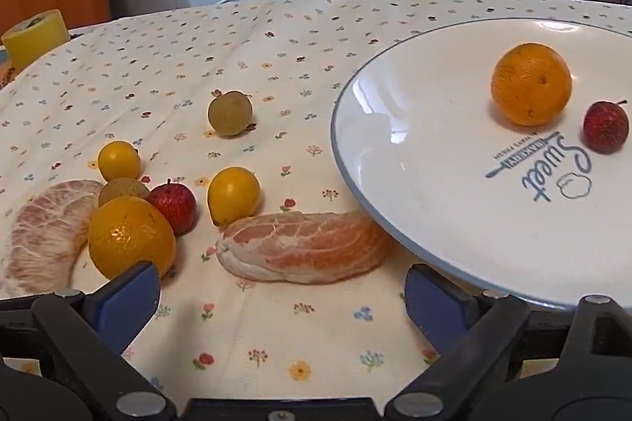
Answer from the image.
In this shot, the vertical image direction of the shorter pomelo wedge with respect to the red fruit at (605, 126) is down.
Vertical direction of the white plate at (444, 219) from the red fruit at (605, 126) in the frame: down
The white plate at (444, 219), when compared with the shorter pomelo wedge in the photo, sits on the right.
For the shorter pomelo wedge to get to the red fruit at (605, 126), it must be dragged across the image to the right.
